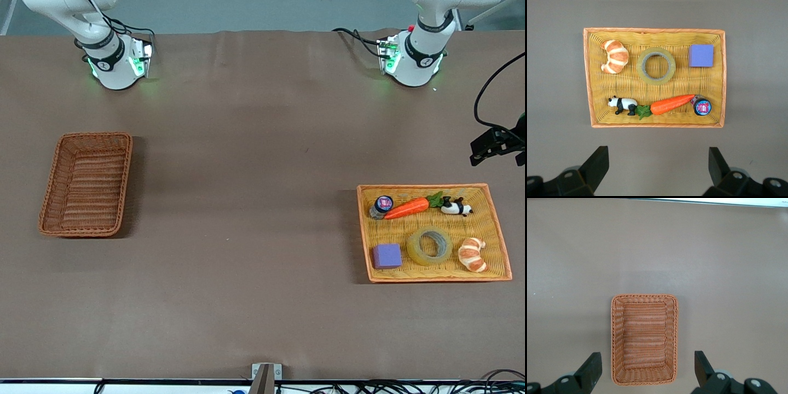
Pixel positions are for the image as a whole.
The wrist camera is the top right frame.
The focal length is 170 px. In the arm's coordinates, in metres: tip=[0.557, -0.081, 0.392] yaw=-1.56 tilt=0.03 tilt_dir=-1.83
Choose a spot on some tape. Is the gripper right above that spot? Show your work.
Tape: pixel (655, 65)
Going straight down, the gripper lands at: (662, 101)
Error right in the picture ≈ -0.019 m
Error up in the picture ≈ 0.112 m
Picture right, in the arm's axes = (cos(yaw), sin(yaw)) = (cos(-1.56), sin(-1.56)) = (0.011, -1.000)
Picture up, in the arm's axes = (-sin(yaw), cos(yaw)) = (1.000, 0.011)
Move = error right × picture right + error up × picture up = -0.019 × (0.011, -1.000) + 0.112 × (1.000, 0.011) = (0.112, 0.020) m
Goal = tip + move = (0.557, -0.081) + (0.112, 0.020) = (0.669, -0.061) m
Distance to move = √(0.112² + 0.020²) = 0.114 m
Lined up (within 0.02 m)? 0.114 ≥ 0.02, so no
